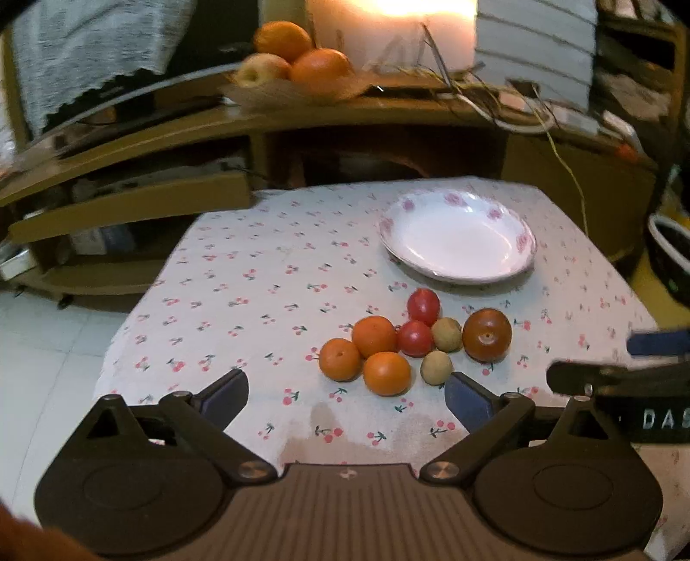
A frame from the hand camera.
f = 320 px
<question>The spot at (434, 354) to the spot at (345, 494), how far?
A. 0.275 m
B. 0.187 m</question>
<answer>B</answer>
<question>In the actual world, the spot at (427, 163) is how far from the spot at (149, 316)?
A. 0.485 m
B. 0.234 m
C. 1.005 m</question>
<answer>A</answer>
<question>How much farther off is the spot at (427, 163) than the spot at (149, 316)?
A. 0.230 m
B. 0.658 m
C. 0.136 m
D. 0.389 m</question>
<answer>A</answer>
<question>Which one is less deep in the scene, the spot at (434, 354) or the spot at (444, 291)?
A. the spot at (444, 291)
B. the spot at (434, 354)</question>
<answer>B</answer>
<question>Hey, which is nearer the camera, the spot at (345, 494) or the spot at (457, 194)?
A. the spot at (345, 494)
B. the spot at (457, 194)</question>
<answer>A</answer>
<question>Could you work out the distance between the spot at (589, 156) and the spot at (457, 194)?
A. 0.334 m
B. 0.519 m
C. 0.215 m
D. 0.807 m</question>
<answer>A</answer>
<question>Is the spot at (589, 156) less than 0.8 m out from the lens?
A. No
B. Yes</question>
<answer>B</answer>
